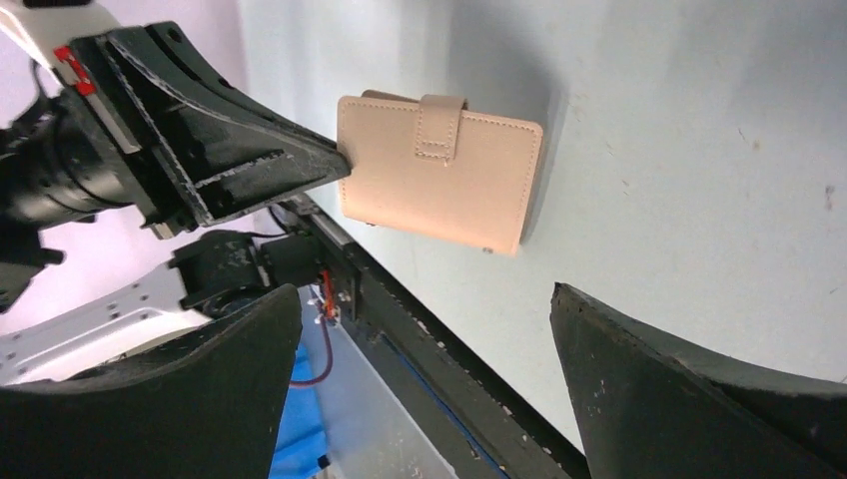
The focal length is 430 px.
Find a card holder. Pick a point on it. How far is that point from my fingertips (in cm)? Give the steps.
Where the fingertips would meet: at (425, 290), depth ≈ 14.9 cm
Card holder: at (442, 159), depth ≈ 21.6 cm
Forward = object depth − fingertip depth = 21.6 − 14.9 = 6.7 cm
Right of the fingertips ≈ 0.9 cm
Down from the fingertips ≈ -5.8 cm
Distance = √(forward² + right² + down²) = √(6.7² + 0.9² + (-5.8)²) = 8.9 cm
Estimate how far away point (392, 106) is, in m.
0.215
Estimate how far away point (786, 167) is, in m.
0.142
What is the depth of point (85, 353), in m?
0.400
